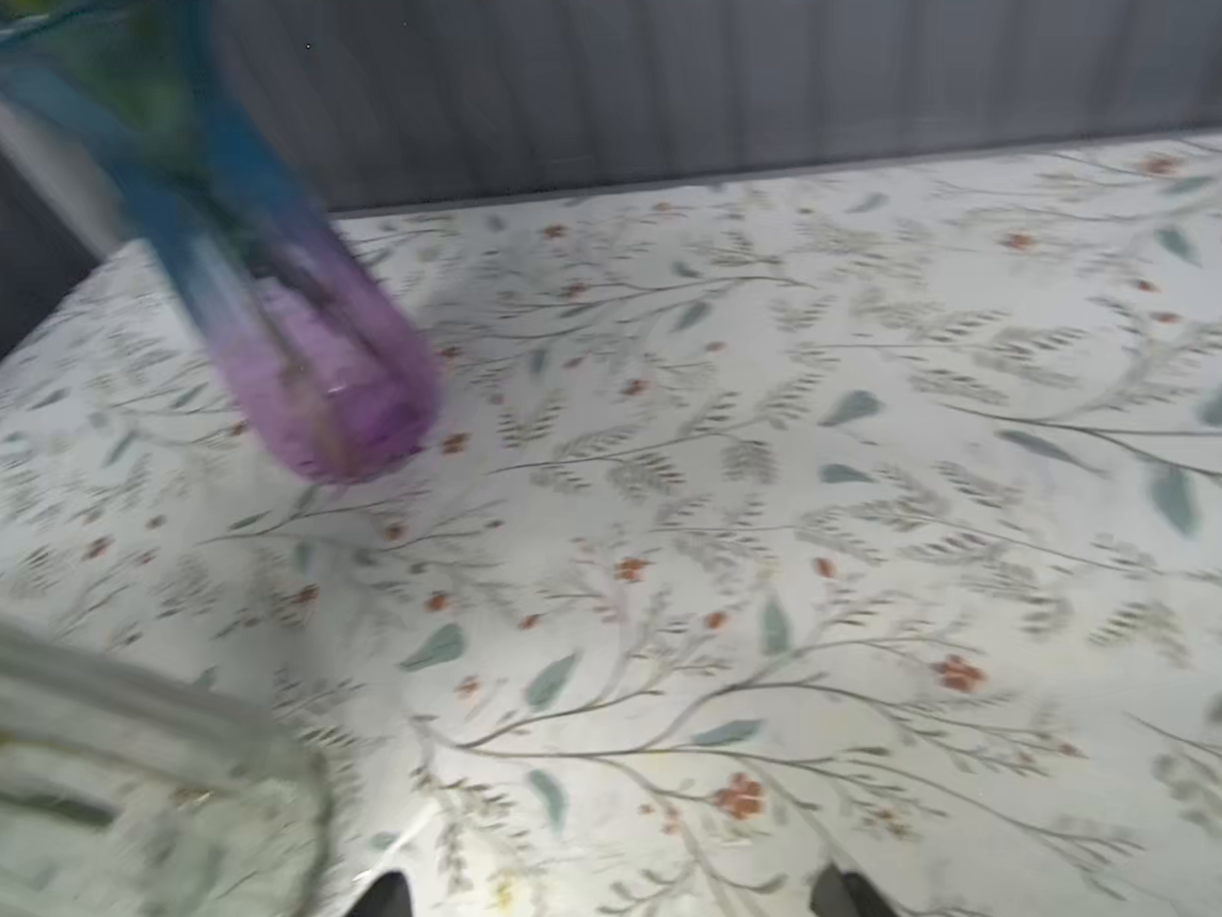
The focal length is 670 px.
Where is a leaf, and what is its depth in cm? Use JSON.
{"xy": [446, 647], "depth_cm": 31.1}
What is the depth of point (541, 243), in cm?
48.9
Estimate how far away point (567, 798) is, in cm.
25.7
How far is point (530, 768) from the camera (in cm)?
26.7
